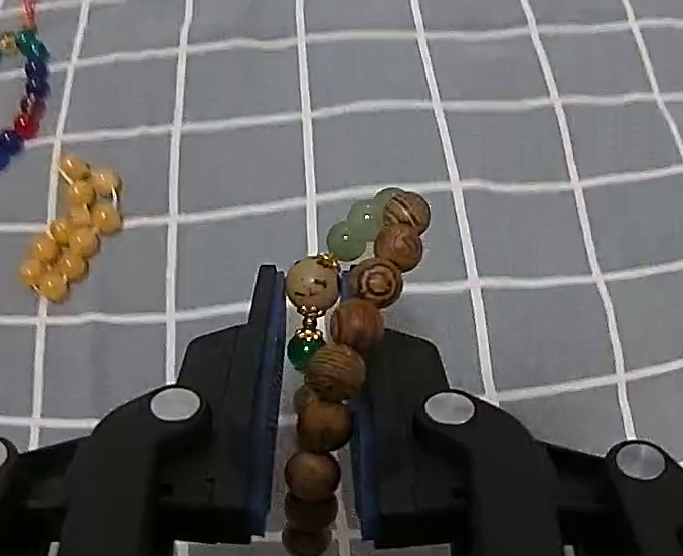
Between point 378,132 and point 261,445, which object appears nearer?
point 261,445

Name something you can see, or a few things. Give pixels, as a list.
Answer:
- wooden bead bracelet (351, 315)

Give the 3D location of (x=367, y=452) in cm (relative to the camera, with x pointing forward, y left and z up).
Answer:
(8.3, -0.4, -2.4)

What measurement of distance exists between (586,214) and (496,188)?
35mm

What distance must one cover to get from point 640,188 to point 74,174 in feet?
0.700

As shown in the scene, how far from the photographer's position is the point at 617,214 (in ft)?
0.701

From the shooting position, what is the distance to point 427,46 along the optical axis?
236 mm

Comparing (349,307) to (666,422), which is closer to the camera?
(349,307)

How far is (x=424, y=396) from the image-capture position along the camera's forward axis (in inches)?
3.63

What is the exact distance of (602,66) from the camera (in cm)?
23.3

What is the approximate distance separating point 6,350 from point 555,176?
0.208 meters

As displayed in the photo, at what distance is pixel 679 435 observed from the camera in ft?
0.615

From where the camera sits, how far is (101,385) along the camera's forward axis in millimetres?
194

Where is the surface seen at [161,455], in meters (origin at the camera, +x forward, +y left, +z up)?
(0.076, 0.023, -0.024)

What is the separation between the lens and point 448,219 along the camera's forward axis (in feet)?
0.702

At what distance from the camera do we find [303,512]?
10.7 centimetres

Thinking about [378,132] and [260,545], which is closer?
[260,545]

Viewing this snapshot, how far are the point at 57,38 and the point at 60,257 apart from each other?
0.107m
